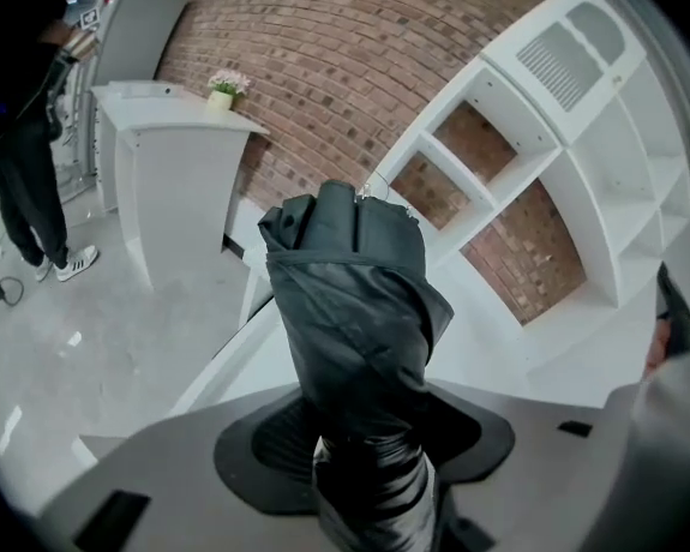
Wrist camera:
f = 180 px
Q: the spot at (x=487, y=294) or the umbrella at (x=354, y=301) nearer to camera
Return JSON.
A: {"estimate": "umbrella at (x=354, y=301)"}
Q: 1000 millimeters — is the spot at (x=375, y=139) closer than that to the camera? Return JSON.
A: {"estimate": true}
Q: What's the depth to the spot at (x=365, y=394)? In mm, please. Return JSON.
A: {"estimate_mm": 71}
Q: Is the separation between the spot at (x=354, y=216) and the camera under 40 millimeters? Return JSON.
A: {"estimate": false}
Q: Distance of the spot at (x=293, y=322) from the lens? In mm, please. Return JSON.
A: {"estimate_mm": 78}
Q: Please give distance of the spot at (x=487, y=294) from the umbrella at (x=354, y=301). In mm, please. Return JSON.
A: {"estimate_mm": 821}
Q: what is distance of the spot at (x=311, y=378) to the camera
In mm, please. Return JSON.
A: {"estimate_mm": 77}
